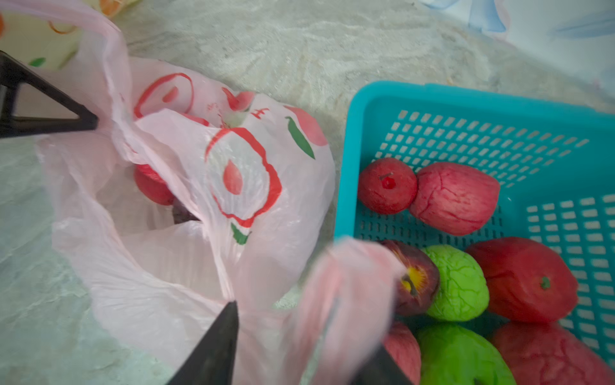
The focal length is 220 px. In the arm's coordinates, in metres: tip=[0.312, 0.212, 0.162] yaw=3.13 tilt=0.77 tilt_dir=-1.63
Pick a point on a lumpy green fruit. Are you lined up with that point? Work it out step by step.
Lumpy green fruit: at (462, 297)
Going straight down, the gripper lands at: (296, 315)
Gap right in the image ≈ 0.148 m
Gap up in the image ≈ -0.003 m
Image right, in the arm's axes = (cos(yaw), sin(yaw)) = (cos(3.13), sin(3.13)) = (-1.000, 0.012)
Image up, in the arm's axes = (-sin(yaw), cos(yaw)) = (-0.012, -1.000)
Move = gap right × image right + gap up × image up = 0.148 × (-1.000, 0.012) + (-0.003) × (-0.012, -1.000) = (-0.148, 0.005) m
New position = tip + move = (0.312, 0.212) + (-0.148, 0.005) = (0.164, 0.217) m
Distance to move = √((-0.148)² + 0.005²) = 0.148 m
Lined up (within 0.02 m)? 0.148 ≥ 0.02, so no
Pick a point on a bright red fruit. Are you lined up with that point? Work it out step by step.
Bright red fruit: at (532, 284)
Going straight down, the gripper lands at: (296, 315)
Gap right in the image ≈ 0.209 m
Gap up in the image ≈ 0.008 m
Image right, in the arm's axes = (cos(yaw), sin(yaw)) = (cos(3.13), sin(3.13)) = (-1.000, 0.012)
Image up, in the arm's axes = (-sin(yaw), cos(yaw)) = (-0.012, -1.000)
Move = gap right × image right + gap up × image up = 0.209 × (-1.000, 0.012) + 0.008 × (-0.012, -1.000) = (-0.209, -0.005) m
New position = tip + move = (0.312, 0.212) + (-0.209, -0.005) = (0.103, 0.207) m
Distance to move = √((-0.209)² + (-0.005)²) = 0.209 m
Lined up (within 0.02 m)? 0.209 ≥ 0.02, so no
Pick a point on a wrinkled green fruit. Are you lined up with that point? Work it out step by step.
Wrinkled green fruit: at (460, 358)
Going straight down, the gripper lands at: (296, 315)
Gap right in the image ≈ 0.140 m
Gap up in the image ≈ -0.045 m
Image right, in the arm's axes = (cos(yaw), sin(yaw)) = (cos(3.13), sin(3.13)) = (-1.000, 0.012)
Image up, in the arm's axes = (-sin(yaw), cos(yaw)) = (-0.012, -1.000)
Move = gap right × image right + gap up × image up = 0.140 × (-1.000, 0.012) + (-0.045) × (-0.012, -1.000) = (-0.139, 0.047) m
New position = tip + move = (0.312, 0.212) + (-0.139, 0.047) = (0.173, 0.259) m
Distance to move = √((-0.139)² + 0.047²) = 0.147 m
Lined up (within 0.02 m)? 0.147 ≥ 0.02, so no
